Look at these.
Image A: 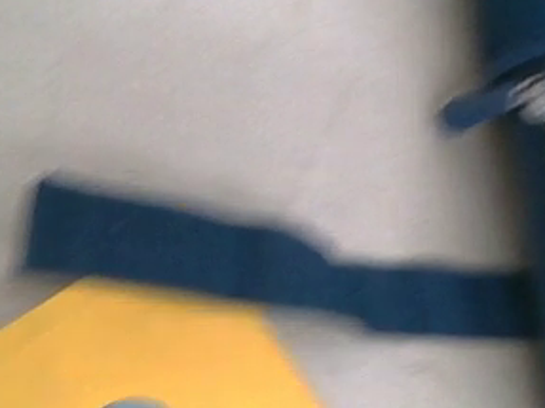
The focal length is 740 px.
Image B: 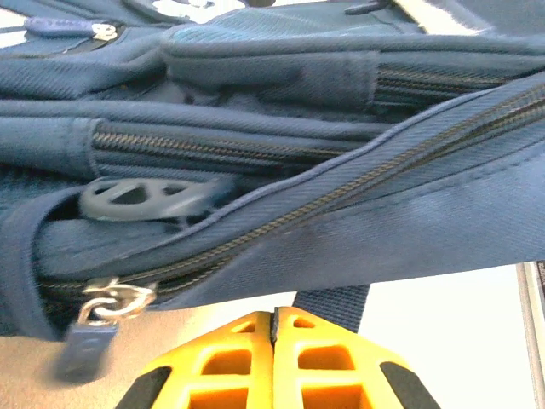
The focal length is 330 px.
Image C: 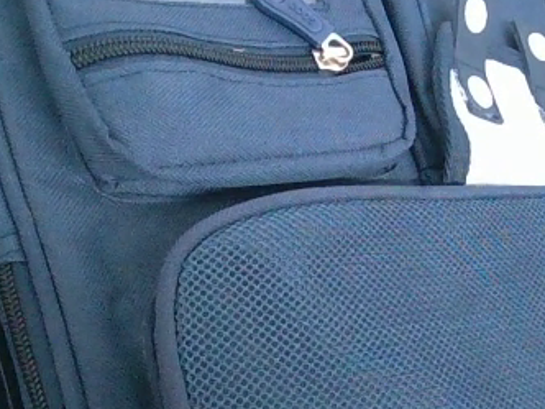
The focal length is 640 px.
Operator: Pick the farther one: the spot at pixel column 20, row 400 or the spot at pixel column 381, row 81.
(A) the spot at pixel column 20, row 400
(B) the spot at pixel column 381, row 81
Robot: B
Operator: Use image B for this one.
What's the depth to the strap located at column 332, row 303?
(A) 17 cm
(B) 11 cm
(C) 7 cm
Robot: B
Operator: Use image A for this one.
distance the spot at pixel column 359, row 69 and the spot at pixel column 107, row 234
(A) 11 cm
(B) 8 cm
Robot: A
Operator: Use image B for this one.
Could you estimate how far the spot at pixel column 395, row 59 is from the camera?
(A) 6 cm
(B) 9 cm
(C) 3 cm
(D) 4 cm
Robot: B
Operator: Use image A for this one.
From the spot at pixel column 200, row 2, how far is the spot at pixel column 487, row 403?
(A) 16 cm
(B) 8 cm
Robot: A
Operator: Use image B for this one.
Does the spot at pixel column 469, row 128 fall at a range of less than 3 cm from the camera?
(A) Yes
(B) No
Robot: B
